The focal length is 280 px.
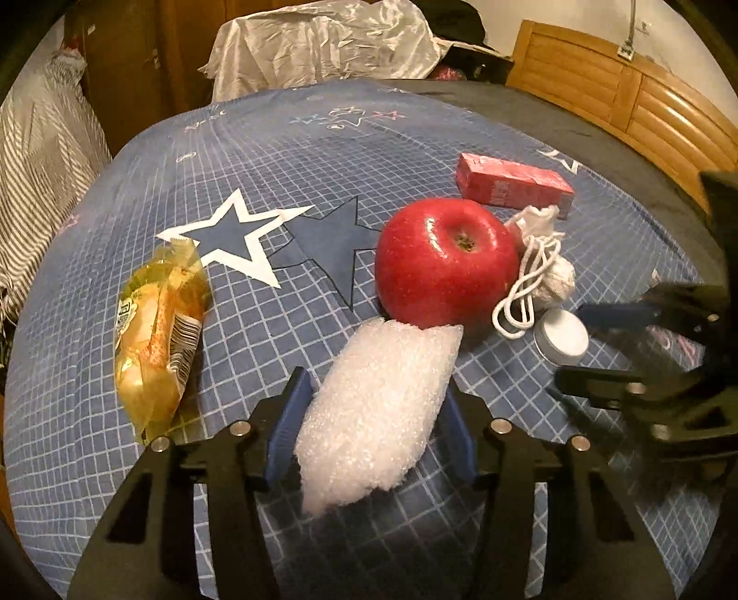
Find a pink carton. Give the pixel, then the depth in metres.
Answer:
[512,184], 0.226 metres

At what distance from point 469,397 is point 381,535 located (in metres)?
0.063

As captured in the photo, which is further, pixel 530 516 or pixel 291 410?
pixel 291 410

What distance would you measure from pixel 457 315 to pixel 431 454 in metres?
0.059

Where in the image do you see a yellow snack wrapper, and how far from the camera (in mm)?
[156, 336], 101 mm

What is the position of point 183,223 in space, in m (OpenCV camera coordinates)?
(-0.165, -0.075, 0.202)

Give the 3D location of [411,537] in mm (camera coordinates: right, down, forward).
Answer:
(15, 86, 81)

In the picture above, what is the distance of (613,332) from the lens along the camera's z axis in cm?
14.4

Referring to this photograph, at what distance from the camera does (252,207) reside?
8.43 inches

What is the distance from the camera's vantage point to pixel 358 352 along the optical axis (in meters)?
0.112

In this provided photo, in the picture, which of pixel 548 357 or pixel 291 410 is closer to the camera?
pixel 291 410

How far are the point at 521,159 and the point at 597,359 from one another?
34.3cm

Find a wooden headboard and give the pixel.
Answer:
(646, 101)

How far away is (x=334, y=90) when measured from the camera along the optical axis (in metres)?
0.617

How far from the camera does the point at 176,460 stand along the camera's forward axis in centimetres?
6.0

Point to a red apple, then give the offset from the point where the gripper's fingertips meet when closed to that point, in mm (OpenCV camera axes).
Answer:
[442, 263], offset (28, -52, -23)

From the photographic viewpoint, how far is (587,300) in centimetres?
16.7

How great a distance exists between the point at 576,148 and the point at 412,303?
27.78 inches

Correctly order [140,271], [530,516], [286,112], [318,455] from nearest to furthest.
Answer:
[530,516], [318,455], [140,271], [286,112]

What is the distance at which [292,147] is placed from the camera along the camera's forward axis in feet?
1.016

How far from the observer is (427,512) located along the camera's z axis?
8.7 centimetres
